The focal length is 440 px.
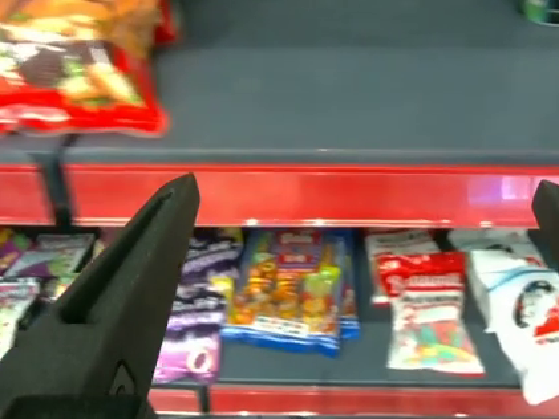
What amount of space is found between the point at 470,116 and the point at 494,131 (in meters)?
0.020

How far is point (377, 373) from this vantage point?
0.522 m

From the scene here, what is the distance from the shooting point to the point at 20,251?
71.0cm

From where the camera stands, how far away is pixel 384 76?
308 millimetres

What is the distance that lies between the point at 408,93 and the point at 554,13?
171 mm

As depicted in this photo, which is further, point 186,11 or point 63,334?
point 186,11

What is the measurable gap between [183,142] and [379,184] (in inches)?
4.77

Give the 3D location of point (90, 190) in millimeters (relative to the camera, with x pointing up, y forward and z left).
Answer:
(12, 278, 112)

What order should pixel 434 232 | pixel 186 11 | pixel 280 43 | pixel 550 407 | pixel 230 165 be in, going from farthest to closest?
pixel 434 232 > pixel 550 407 > pixel 186 11 > pixel 280 43 > pixel 230 165

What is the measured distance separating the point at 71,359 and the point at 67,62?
0.253 m

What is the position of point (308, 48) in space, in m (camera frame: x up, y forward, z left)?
(0.127, 0.343, -0.024)

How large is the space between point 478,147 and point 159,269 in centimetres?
21.0

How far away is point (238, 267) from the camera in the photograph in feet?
2.114

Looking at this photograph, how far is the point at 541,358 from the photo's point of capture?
0.488 metres

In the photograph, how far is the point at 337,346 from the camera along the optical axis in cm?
53.7

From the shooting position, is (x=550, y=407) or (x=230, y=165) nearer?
(x=230, y=165)

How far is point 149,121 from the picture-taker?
28.3cm

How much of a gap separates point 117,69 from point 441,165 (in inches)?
8.11

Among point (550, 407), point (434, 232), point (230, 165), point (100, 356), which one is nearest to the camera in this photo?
point (100, 356)

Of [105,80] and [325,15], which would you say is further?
[325,15]

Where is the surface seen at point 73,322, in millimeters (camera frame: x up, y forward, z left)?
(-21, 85, 37)

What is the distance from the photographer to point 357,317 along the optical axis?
0.581 meters

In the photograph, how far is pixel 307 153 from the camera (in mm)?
258
